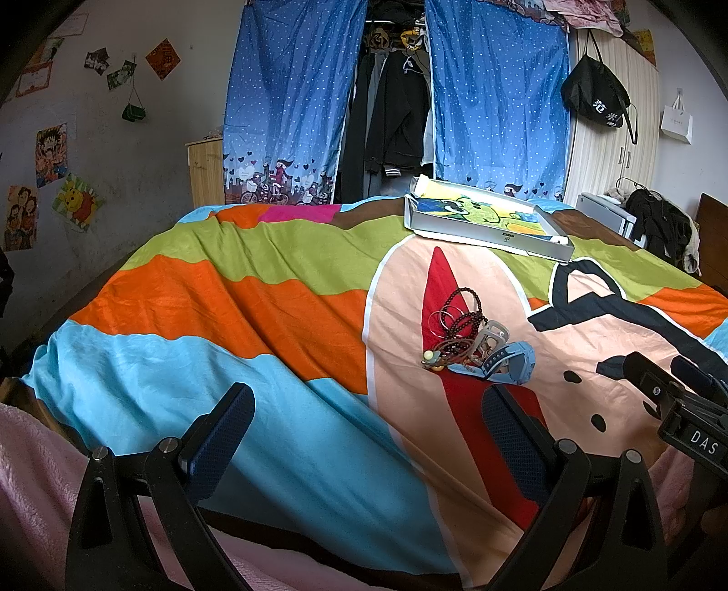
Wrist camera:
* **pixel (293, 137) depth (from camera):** 105 centimeters
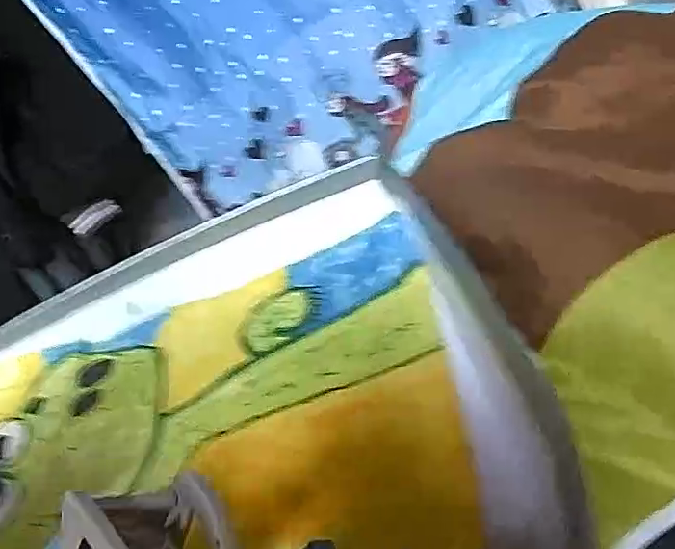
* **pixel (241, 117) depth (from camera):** 79 centimeters
